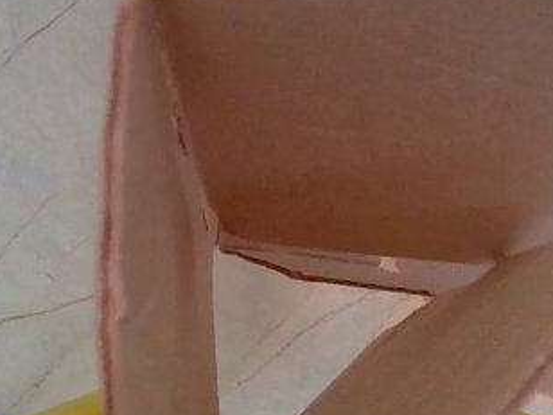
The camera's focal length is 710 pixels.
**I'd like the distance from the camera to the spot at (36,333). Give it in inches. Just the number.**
5.5

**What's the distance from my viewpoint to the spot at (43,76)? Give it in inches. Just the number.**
5.8

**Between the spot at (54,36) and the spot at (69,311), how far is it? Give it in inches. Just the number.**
2.3

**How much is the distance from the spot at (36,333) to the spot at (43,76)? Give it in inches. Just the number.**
2.1

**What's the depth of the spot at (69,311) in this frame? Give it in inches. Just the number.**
5.6

